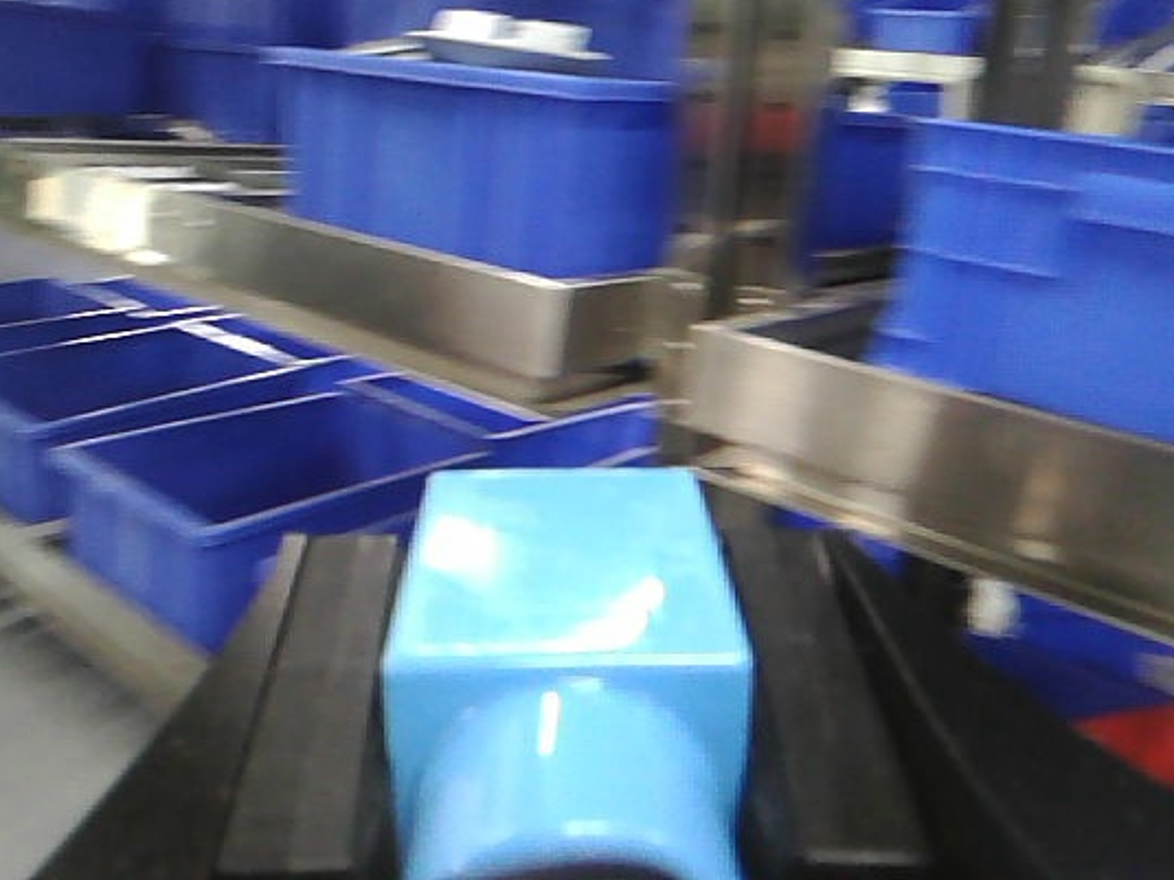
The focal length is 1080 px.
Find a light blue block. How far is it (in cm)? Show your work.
Pixel: (569, 659)
Endpoints: (385, 674), (751, 674)
Span in pixels = 751 - 385 = 366 px
Actual span ≈ 3.1 cm
Distance from the camera = focal length × actual span / span in pixels = 1080 × 3.1 / 366 = 9.1 cm
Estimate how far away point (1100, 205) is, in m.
0.574
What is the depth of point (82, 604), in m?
1.302
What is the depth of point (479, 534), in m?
0.108
